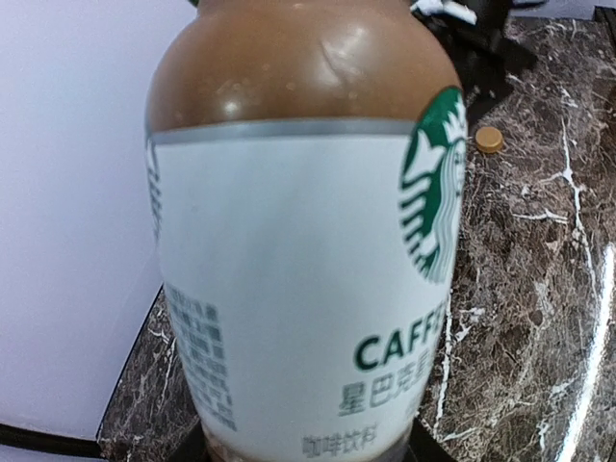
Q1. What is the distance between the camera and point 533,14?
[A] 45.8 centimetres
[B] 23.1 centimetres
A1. [A] 45.8 centimetres

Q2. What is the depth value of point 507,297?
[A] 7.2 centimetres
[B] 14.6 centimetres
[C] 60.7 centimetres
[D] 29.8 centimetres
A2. [D] 29.8 centimetres

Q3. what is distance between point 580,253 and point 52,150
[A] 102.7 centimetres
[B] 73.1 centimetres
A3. [B] 73.1 centimetres

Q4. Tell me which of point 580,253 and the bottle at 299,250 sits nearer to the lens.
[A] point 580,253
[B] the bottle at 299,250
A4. [B] the bottle at 299,250

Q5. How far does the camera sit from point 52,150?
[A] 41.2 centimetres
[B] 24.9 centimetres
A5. [A] 41.2 centimetres

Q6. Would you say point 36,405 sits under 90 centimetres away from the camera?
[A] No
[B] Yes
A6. [B] Yes

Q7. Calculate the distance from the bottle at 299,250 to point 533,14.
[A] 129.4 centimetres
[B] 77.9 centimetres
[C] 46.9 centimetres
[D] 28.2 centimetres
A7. [B] 77.9 centimetres

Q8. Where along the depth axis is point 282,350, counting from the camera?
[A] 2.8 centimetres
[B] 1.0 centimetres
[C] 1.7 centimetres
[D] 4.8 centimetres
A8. [D] 4.8 centimetres

